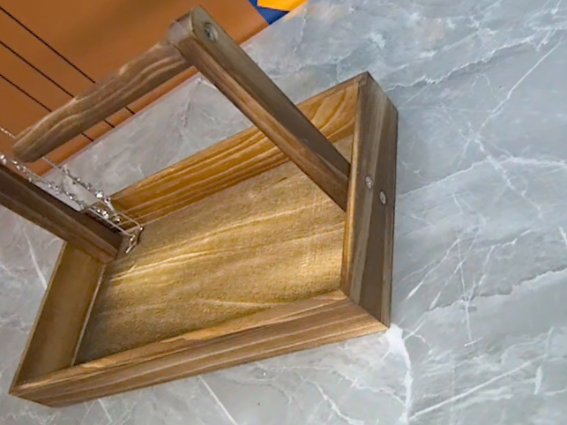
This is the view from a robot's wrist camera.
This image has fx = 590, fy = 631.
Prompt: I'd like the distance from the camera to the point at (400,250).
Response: 33.1 centimeters, roughly.

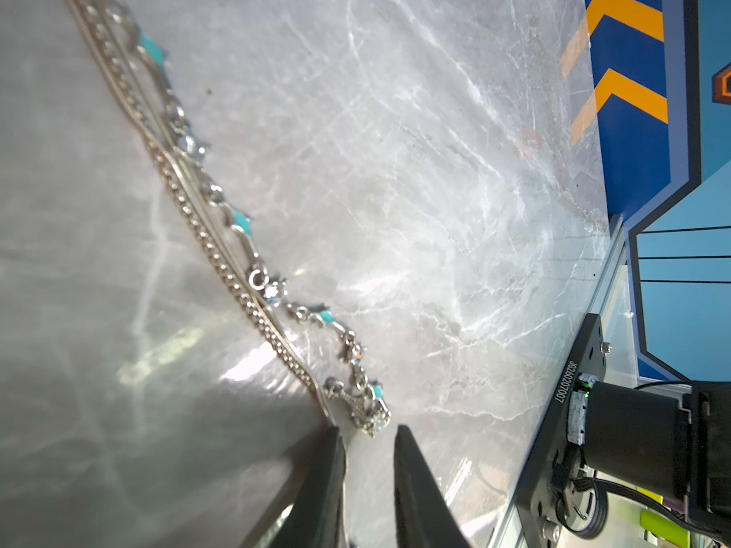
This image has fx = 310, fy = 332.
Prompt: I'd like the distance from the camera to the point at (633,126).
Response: 37.4 centimeters, roughly.

